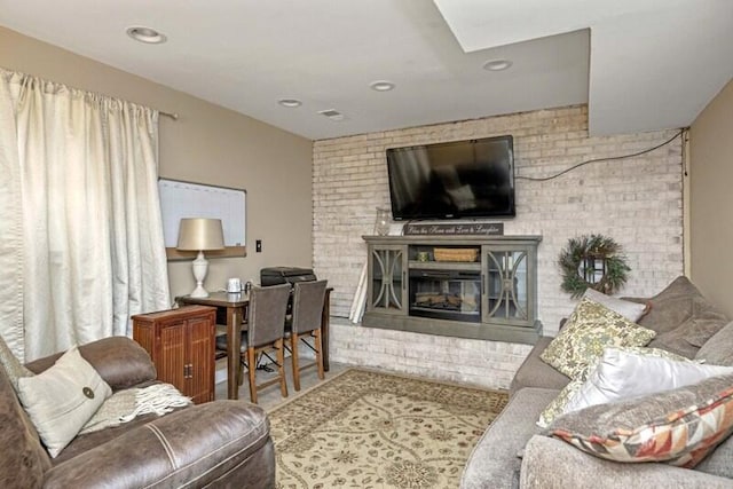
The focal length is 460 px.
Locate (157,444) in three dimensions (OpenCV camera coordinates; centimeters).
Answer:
(-58, 56, 128)

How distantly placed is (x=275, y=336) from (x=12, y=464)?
234 centimetres

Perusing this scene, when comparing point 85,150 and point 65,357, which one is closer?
point 65,357

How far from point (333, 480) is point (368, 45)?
2.34 meters

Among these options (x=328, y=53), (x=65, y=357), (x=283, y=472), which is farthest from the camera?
(x=328, y=53)

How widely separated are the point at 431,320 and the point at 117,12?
318 cm

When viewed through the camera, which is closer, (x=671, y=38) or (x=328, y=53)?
(x=671, y=38)

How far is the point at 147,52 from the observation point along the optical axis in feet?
9.15

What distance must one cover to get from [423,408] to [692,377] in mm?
2093

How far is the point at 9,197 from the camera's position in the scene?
8.00 feet

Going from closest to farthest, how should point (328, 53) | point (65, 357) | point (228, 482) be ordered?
point (228, 482) < point (65, 357) < point (328, 53)

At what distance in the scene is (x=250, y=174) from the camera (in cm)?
417

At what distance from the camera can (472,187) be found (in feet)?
13.4

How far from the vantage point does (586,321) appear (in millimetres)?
2523

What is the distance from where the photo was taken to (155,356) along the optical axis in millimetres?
2756

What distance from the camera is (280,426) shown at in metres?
2.85

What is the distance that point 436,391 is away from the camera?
3.54 m

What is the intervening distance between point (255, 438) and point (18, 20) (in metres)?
2.49

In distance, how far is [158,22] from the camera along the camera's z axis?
2.40 metres

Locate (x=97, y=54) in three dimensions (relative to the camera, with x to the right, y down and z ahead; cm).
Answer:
(-166, -117, 283)

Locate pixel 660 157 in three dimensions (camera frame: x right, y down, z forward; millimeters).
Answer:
(2307, -683, 3607)

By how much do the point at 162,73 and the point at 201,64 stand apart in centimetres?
37

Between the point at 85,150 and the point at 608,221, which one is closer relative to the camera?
the point at 85,150
